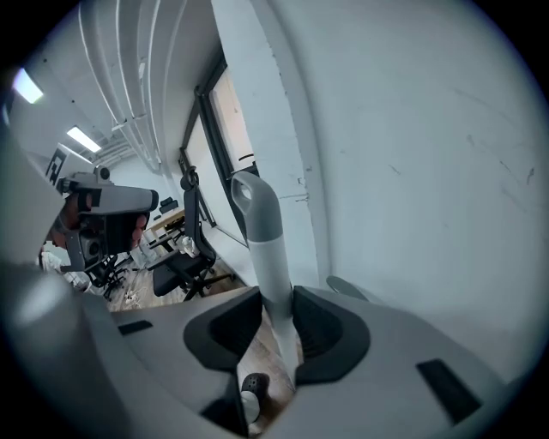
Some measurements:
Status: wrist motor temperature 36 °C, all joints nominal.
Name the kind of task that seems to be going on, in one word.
Grasping
Pick the nearer of the spot at (x=298, y=272) and the spot at (x=278, y=146).
spot at (x=278, y=146)
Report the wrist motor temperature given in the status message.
36 °C
Find the difference in distance from the camera, the spot at (x=226, y=178) versus the broom handle located at (x=263, y=244). In meters, please.
0.947
What is the distance between the camera and the spot at (x=319, y=218)? In meters, please.
0.215
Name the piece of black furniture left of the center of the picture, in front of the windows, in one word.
Chair
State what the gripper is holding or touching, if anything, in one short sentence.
The gripper is holding a white pole with a gray looped end.
